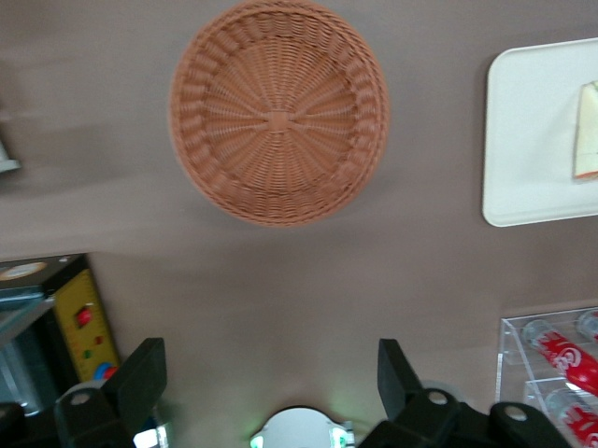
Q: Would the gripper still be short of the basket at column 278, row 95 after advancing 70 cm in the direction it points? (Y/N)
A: N
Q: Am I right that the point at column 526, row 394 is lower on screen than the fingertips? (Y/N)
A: Y
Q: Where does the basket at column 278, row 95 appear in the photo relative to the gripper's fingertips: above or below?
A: above
